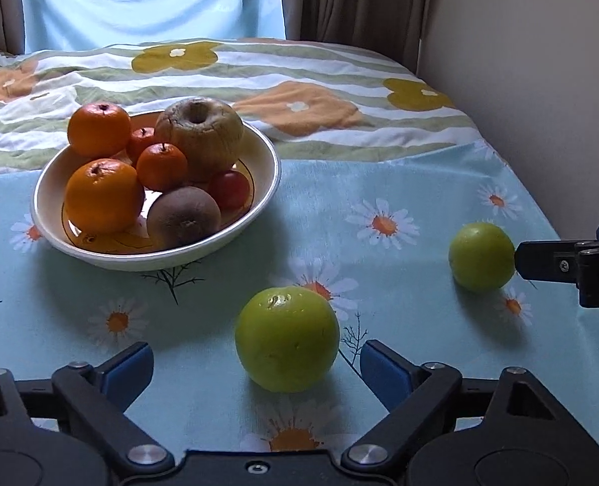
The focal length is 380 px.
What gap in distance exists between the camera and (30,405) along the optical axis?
76 mm

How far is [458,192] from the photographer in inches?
13.91

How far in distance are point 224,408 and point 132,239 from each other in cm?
13.9

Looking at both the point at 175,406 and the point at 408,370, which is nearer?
the point at 408,370

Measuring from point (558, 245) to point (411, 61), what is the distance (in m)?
1.419

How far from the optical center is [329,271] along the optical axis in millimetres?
262

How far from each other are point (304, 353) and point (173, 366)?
0.079 meters

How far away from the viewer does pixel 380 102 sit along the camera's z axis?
895 millimetres

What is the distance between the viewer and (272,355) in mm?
174

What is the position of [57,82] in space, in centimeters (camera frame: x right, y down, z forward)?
(-67.9, -48.1, 84.2)

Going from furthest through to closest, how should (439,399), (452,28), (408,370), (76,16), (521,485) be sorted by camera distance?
(76,16), (452,28), (408,370), (439,399), (521,485)

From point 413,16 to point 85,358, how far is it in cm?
149.8

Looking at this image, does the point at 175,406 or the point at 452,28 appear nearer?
the point at 175,406

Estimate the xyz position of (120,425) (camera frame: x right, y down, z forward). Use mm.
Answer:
(-37, 38, 66)

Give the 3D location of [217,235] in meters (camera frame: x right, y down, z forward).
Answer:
(-0.049, -0.004, 0.221)

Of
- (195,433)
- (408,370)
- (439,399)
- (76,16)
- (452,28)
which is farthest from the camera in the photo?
(76,16)

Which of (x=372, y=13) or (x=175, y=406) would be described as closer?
(x=175, y=406)

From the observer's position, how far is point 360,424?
0.188m

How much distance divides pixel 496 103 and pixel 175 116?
101.3cm

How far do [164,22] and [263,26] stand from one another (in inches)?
16.18

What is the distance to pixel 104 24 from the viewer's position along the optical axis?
3.958 feet

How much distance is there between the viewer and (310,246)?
10.91 inches

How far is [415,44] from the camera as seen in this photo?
4.204ft
